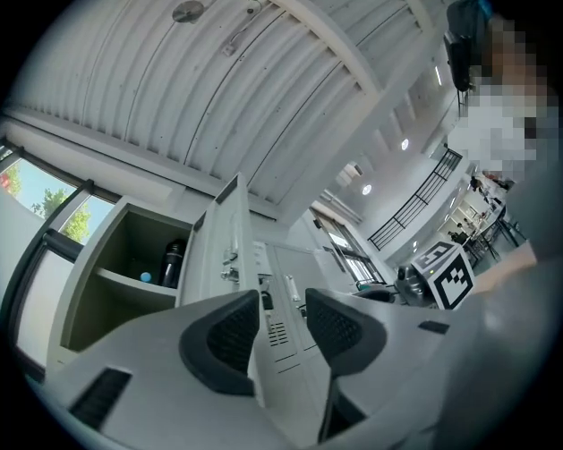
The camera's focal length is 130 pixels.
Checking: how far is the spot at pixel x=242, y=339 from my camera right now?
7.6 centimeters
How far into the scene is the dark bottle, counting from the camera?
36.2 centimeters
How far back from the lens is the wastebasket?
wastebasket not visible
